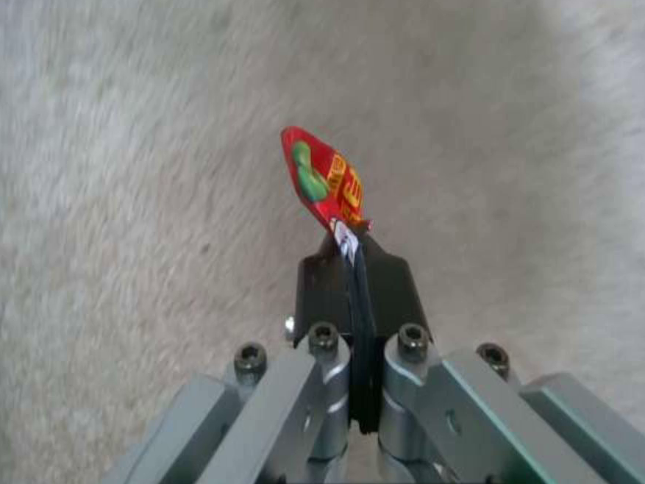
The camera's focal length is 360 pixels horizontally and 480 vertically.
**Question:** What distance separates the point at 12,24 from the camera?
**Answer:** ~19.6 cm

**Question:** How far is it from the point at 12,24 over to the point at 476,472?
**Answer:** ~27.2 cm

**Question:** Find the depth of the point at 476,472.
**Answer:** ~7.4 cm

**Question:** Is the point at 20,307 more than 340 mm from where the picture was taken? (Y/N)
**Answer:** N

